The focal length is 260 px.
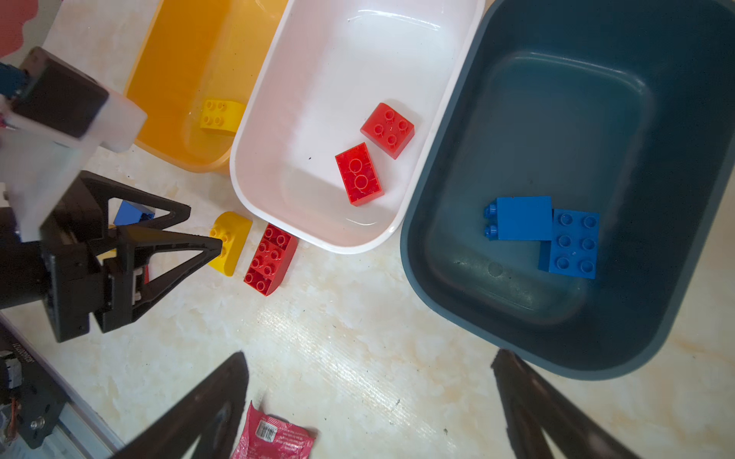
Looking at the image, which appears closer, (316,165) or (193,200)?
(316,165)

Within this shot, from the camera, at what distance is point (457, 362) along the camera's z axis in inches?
9.09

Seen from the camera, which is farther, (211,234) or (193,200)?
(193,200)

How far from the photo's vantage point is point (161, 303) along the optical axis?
31.4 centimetres

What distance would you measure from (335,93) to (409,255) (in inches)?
7.57

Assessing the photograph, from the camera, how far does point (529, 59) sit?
239 millimetres

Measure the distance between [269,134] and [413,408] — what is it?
0.917 feet

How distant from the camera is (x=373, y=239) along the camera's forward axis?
195 mm

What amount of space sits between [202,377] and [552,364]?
1.118ft

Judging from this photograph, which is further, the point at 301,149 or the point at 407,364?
the point at 301,149

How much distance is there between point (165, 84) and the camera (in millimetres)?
297

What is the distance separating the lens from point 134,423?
0.999 ft

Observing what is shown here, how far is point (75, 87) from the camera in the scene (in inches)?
5.33

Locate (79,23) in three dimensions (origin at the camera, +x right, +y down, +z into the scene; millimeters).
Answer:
(-458, -288, 404)

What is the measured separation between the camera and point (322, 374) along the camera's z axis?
25.9 cm

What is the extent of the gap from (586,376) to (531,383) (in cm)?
12.1

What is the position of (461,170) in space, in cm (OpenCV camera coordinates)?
(8.5, -4.3, 24.4)

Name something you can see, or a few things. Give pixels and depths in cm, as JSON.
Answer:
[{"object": "dark blue-grey bin", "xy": [517, 100], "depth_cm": 23.9}]
